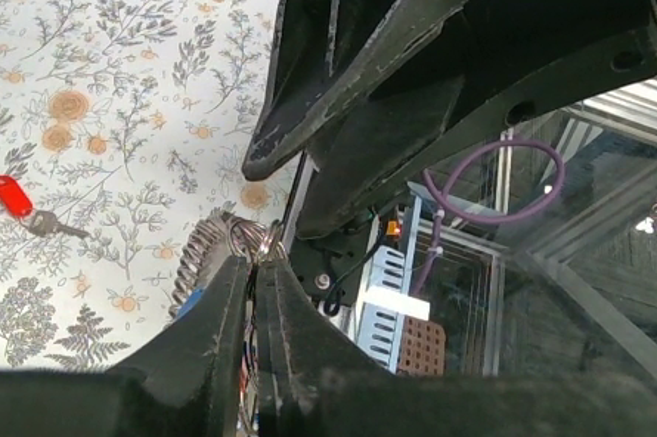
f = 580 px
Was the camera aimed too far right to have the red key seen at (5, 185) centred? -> Yes.
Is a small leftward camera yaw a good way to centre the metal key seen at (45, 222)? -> Yes.
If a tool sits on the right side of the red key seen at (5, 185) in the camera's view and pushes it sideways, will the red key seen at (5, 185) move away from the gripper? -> Yes.
